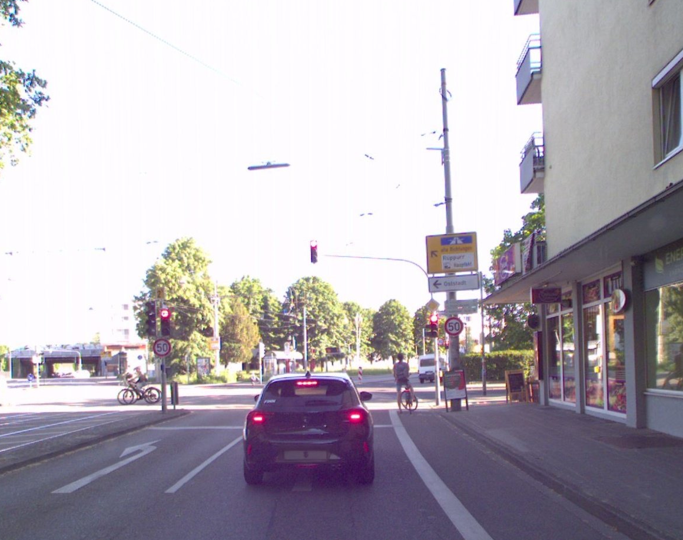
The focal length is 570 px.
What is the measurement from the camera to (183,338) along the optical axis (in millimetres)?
61061

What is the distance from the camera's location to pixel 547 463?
756cm

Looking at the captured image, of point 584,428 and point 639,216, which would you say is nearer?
point 639,216

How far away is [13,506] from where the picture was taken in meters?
5.94

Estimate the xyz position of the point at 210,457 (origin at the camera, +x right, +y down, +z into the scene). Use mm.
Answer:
(-2240, 3119, 9197)

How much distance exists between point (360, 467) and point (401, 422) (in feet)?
26.1

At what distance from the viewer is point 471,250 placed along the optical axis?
58.7ft

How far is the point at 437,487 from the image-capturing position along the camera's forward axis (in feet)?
22.5

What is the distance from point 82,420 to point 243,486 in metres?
11.9

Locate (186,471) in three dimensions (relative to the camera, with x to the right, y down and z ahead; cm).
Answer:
(-228, 289, 789)

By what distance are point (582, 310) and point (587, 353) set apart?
102 centimetres

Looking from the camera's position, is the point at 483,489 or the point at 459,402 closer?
the point at 483,489

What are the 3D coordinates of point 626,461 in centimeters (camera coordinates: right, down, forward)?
(370, 248, 730)

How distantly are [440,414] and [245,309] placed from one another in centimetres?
5044

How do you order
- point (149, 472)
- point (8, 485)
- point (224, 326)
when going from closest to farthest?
point (8, 485) → point (149, 472) → point (224, 326)

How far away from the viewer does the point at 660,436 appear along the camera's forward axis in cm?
925

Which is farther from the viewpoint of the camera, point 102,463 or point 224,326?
point 224,326

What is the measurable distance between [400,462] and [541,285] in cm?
781

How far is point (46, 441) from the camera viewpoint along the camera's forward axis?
10492mm

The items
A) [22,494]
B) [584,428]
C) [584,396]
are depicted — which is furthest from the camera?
[584,396]

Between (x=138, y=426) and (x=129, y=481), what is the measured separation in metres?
6.57

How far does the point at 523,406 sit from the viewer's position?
52.9ft

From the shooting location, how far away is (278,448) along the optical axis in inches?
266
